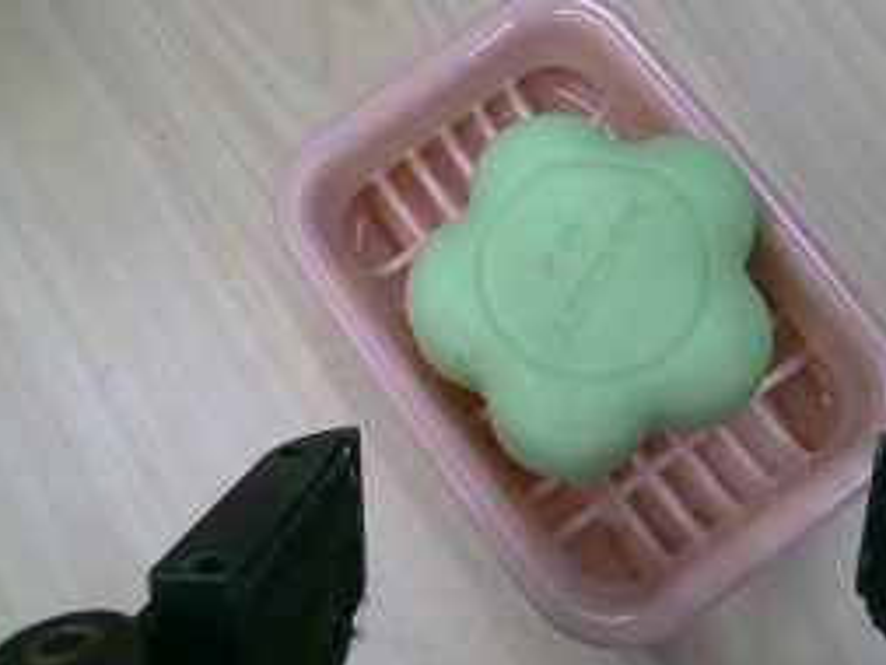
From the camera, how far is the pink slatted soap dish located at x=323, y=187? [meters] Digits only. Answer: 0.156
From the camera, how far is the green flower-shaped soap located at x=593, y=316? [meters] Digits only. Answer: 0.126
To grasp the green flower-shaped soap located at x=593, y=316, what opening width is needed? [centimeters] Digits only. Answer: 6.3
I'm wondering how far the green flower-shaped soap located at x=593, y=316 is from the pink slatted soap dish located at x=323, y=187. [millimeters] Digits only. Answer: 68
